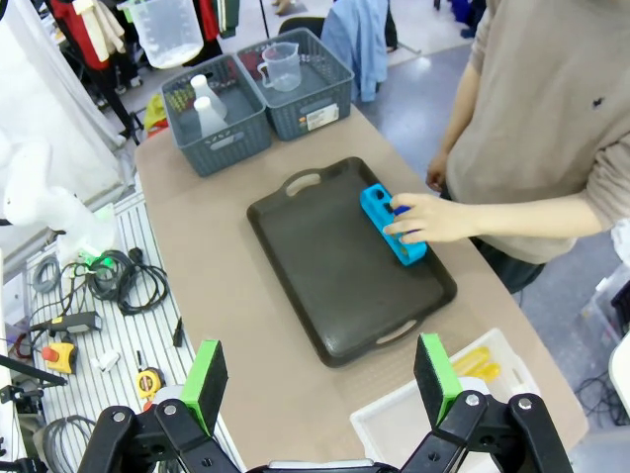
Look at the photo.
> From where this photo was taken, how far away is the bench at pixel x=245, y=326 in cm? Answer in JSON.
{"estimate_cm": 67.1}
> Where along the depth axis is the surface at x=356, y=265, counting from the camera in cm? Answer in JSON.
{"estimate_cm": 70.1}
> How far does the bench at pixel x=245, y=326 sit from the surface at x=85, y=60 in cm? Answer in JSON.
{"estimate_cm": 177.0}
> Now determine: the surface at x=85, y=60 or the surface at x=285, y=373, which is farther from the camera? Answer in JSON.
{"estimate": "surface at x=85, y=60"}
> How far is the surface at x=173, y=277 to the surface at x=37, y=187 in cm? Answer in JSON.
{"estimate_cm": 39.6}
> Is the camera more than 90 cm away from the surface at x=469, y=94? Answer in JSON.
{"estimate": false}
> What's the depth of the surface at x=341, y=174 in this frame in cm? Answer in JSON.
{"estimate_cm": 81.2}
> What depth does the camera see the surface at x=37, y=187 at in cm? Answer in JSON.
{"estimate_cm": 64.2}
